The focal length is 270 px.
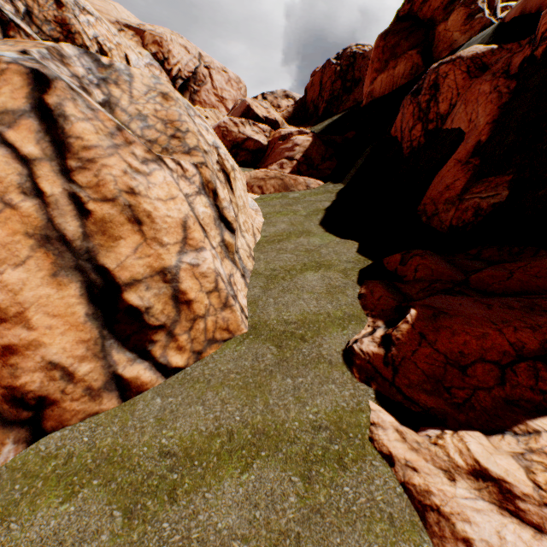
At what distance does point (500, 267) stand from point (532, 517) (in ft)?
20.8

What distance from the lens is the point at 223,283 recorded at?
781 cm

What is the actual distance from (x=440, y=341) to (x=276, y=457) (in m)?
4.27

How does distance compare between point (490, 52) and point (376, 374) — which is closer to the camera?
point (376, 374)

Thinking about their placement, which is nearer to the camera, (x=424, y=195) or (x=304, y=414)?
(x=304, y=414)

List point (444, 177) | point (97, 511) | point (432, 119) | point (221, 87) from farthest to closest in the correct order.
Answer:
point (221, 87) > point (432, 119) > point (444, 177) > point (97, 511)

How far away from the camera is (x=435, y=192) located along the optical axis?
1227 cm

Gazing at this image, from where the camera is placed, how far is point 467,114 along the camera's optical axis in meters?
12.3

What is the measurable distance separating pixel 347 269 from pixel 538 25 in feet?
39.4

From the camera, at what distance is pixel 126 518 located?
4461mm

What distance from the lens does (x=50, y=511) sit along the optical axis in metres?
4.49

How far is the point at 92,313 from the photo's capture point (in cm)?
592

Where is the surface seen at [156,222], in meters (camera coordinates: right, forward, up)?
(-2.96, 6.95, 1.29)

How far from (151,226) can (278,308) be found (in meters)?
4.33

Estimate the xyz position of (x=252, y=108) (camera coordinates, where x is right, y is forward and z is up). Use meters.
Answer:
(-2.26, 29.55, 17.87)

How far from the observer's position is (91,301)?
19.4 feet

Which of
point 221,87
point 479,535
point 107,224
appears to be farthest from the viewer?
point 221,87

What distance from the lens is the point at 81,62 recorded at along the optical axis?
8.05 metres

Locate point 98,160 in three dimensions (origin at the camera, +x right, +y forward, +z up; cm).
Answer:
(-401, 627, 260)

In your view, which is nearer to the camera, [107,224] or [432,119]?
[107,224]

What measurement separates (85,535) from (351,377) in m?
5.53

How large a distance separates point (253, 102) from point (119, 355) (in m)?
32.3

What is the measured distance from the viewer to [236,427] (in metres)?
5.61
